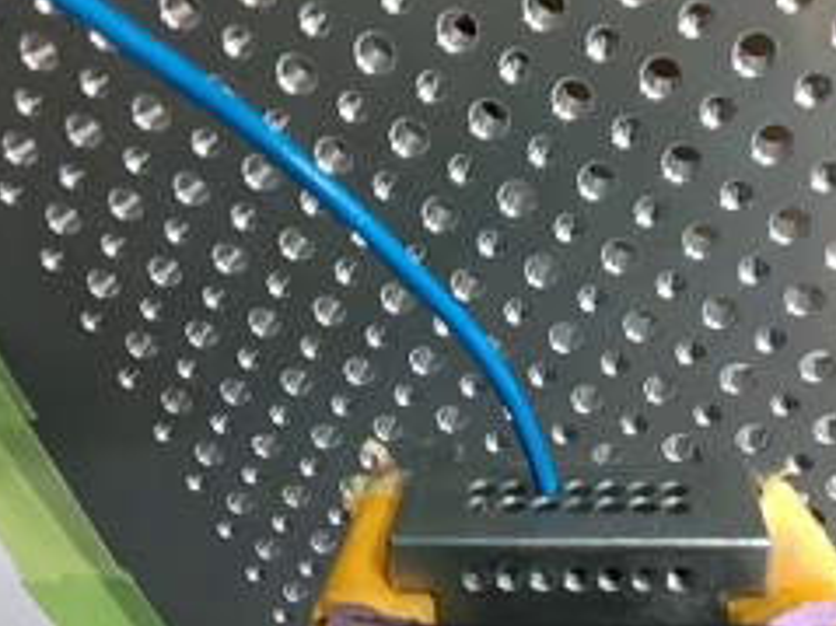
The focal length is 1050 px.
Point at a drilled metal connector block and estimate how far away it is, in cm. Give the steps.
Position in the image: (631, 550)
Edge pixels: (393, 543), (767, 543)
Span in pixels = 767 - 393 = 374 px
Actual span ≈ 3.9 cm
Distance = focal length · actual span / span in pixels = 1050 · 3.9 / 374 = 10.9 cm
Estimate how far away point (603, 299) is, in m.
0.264
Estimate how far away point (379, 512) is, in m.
0.126
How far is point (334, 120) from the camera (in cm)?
24.4
